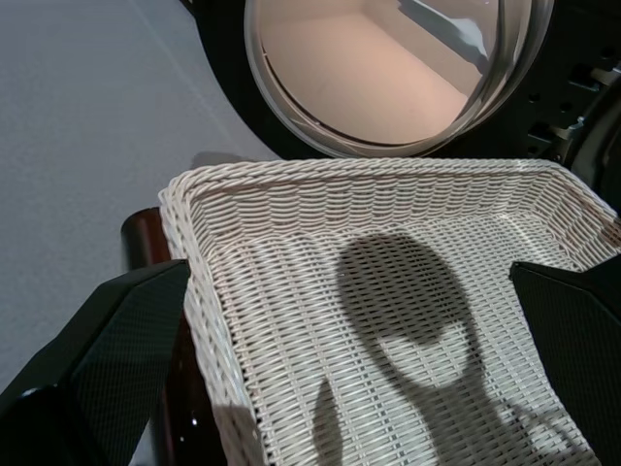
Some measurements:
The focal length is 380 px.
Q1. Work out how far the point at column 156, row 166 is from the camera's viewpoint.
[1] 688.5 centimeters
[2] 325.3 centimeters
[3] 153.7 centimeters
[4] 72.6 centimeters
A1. [4] 72.6 centimeters

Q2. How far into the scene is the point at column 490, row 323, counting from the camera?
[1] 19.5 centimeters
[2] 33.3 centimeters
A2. [2] 33.3 centimeters

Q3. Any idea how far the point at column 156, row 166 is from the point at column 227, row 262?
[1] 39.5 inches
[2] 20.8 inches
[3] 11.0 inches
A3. [2] 20.8 inches

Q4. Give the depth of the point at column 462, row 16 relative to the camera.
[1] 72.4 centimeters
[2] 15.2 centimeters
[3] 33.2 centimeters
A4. [3] 33.2 centimeters

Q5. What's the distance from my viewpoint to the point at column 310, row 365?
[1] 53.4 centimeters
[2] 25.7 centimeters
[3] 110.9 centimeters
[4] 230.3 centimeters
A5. [2] 25.7 centimeters

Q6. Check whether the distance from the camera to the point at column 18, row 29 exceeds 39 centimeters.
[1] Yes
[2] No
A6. [1] Yes

